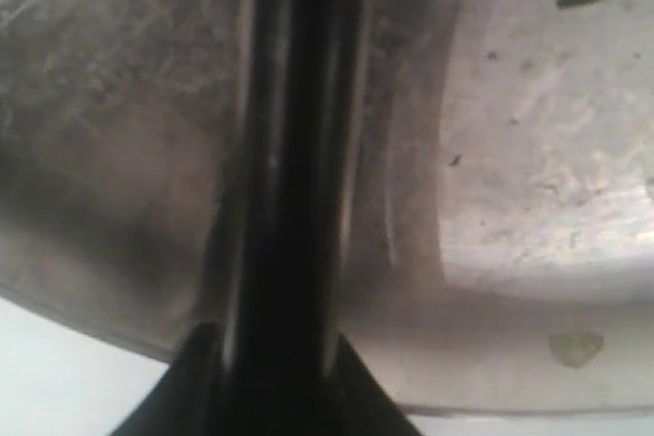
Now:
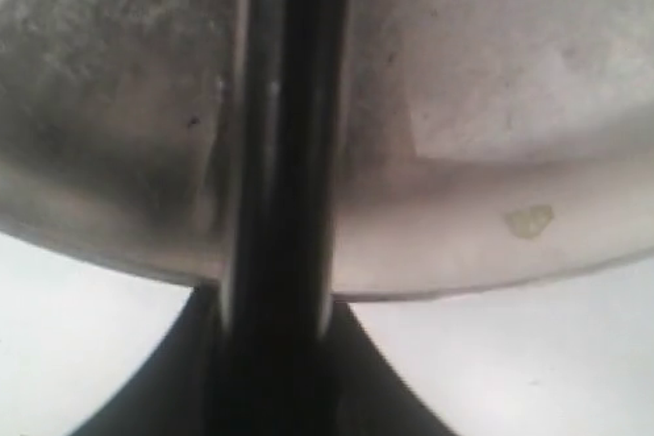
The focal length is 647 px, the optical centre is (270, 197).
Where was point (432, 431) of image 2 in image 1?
on the gripper
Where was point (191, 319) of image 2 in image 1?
on the gripper
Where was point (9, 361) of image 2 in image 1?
out of view
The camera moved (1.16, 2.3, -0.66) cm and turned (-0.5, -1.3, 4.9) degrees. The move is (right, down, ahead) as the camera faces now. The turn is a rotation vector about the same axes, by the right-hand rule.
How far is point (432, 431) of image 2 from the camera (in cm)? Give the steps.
Match in image 1: it moves with the camera, so can't triangulate
Estimated depth ≈ 7.7 cm
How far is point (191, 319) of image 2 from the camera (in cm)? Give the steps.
Match in image 1: it moves with the camera, so can't triangulate
Estimated depth ≈ 10.5 cm
